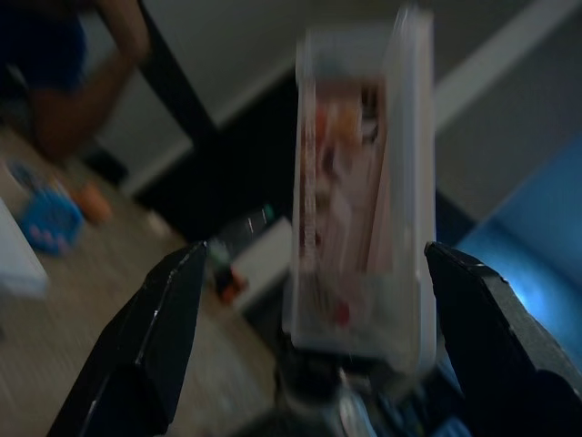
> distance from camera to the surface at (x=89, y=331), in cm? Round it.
33
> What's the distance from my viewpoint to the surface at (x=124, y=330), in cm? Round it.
7
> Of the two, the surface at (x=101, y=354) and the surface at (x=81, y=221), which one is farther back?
surface at (x=81, y=221)
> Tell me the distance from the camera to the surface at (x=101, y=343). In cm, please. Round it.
7
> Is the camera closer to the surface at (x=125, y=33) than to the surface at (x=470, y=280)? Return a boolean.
false
